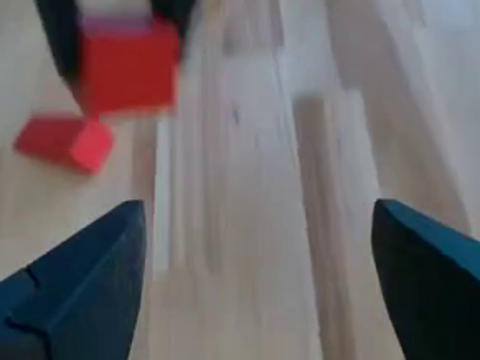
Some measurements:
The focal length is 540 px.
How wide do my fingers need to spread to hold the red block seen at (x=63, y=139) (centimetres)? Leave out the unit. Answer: 2.9
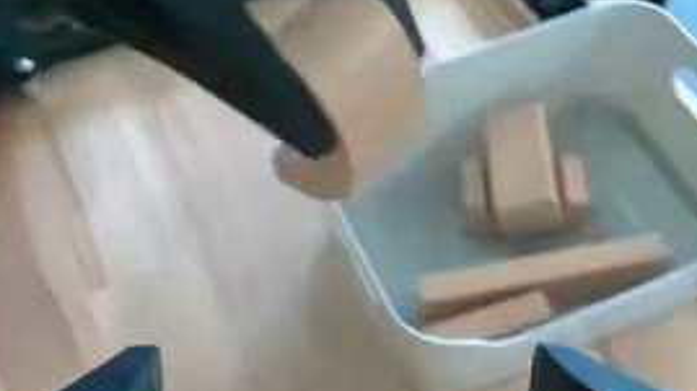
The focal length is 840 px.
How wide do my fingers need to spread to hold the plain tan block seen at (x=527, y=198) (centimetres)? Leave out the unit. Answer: 3.2
